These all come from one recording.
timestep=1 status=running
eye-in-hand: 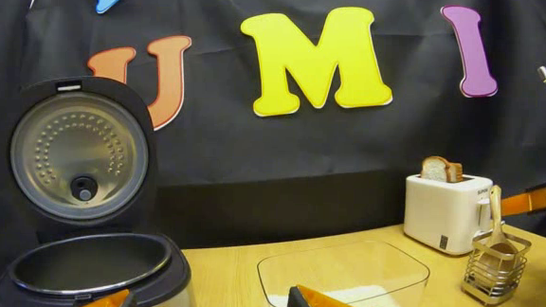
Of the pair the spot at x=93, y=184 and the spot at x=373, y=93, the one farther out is the spot at x=373, y=93.
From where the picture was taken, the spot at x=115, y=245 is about 33.8cm away.
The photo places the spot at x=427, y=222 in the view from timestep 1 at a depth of 56.7cm.
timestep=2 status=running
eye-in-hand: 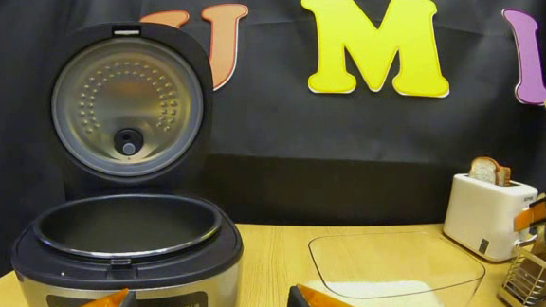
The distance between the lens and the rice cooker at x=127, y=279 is 16.3cm.
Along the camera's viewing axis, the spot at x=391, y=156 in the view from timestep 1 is 69.0cm out.
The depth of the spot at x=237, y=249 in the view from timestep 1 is 67.8cm.
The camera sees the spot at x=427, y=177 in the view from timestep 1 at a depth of 60.4cm.
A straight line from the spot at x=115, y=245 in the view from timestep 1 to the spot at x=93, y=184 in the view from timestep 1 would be 10.2cm long.
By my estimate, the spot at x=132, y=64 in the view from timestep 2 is 31.8cm from the camera.
